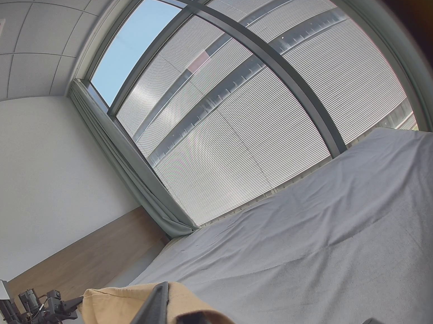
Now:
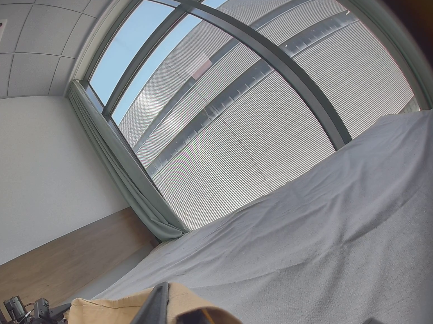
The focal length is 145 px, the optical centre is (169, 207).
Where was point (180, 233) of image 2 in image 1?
[190, 230]
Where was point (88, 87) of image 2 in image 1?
[90, 86]
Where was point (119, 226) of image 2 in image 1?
[132, 225]
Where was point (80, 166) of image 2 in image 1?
[89, 168]
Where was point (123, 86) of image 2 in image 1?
[128, 86]
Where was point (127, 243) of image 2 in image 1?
[141, 240]
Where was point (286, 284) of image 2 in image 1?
[290, 273]
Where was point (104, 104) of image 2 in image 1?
[108, 103]
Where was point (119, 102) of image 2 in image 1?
[124, 102]
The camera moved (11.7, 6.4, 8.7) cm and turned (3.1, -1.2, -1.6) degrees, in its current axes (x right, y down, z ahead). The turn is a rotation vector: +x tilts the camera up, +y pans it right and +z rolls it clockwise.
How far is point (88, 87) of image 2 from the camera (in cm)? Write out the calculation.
Match in image 1: (90, 86)
Lens distortion: too large to triangulate
Estimated depth ~ 158.6 cm
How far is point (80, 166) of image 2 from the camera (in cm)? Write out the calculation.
Match in image 1: (89, 168)
Lens distortion: too large to triangulate
Estimated depth ~ 130.0 cm
